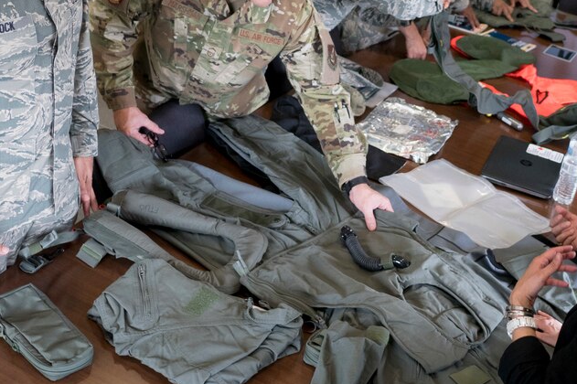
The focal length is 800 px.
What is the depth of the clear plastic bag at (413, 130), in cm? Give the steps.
Edge pixels: (365, 117), (442, 148)
Real size ~ 27.3 cm
Apparent size = sqrt((442 - 365)**2 + (148 - 117)**2) = 83 px
Distance from the camera = focal length * real size / apparent size = 800 * 27.3 / 83 = 263.1 cm
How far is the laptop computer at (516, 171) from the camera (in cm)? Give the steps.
Edge pixels: (487, 157), (557, 179)
Real size ~ 22.9 cm
Apparent size = sqrt((557 - 487)**2 + (179 - 157)**2) = 73 px
Distance from the camera = focal length * real size / apparent size = 800 * 22.9 / 73 = 251.0 cm
